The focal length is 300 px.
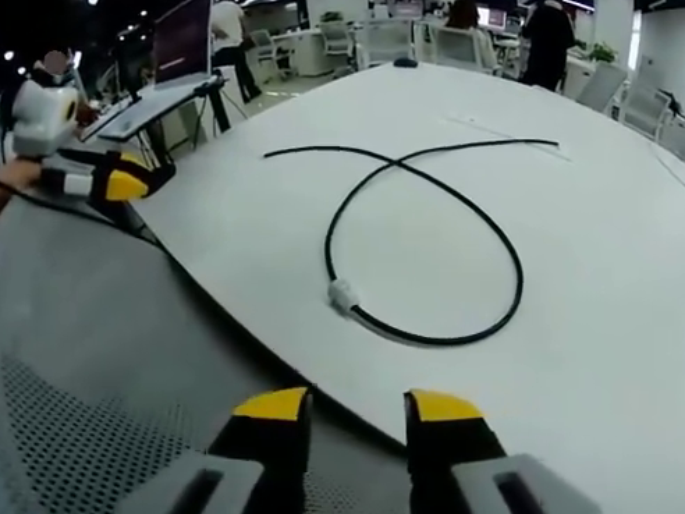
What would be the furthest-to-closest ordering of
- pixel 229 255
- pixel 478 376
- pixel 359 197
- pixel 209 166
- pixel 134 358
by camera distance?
pixel 209 166, pixel 359 197, pixel 229 255, pixel 134 358, pixel 478 376

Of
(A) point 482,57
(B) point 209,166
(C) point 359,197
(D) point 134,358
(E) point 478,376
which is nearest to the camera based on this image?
(E) point 478,376

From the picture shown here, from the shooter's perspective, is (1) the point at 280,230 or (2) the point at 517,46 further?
(2) the point at 517,46

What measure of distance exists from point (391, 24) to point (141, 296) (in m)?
3.550

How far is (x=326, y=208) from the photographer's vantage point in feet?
1.253

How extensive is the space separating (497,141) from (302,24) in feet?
21.014

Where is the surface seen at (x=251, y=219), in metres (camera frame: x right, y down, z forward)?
(-0.126, -0.052, 0.389)

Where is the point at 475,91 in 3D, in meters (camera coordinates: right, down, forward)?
(0.385, -0.497, 0.707)

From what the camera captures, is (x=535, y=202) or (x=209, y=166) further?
(x=209, y=166)

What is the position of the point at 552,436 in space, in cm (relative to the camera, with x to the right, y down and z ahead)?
(16.8, 14.7, 16.0)

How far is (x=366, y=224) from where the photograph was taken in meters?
0.351

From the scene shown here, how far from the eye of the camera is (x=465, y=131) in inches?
19.94

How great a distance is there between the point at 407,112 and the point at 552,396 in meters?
0.608

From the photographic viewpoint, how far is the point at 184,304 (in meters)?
0.303

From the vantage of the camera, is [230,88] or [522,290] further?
[230,88]

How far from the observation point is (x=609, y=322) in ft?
0.692

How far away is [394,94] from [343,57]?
427.2 centimetres

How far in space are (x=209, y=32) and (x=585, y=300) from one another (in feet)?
2.676

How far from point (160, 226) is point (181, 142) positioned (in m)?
2.650

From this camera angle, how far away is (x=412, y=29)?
8.335ft

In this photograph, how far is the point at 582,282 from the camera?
25.0 cm

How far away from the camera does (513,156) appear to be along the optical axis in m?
0.435

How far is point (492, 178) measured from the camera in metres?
0.391
